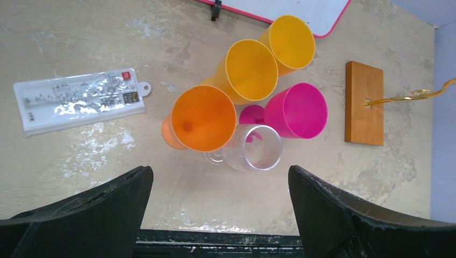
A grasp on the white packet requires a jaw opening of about 7.9 cm.
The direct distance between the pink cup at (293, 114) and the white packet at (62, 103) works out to 38.5 cm.
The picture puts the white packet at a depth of 36.4 cm.
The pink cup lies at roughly 41.6 cm from the camera.
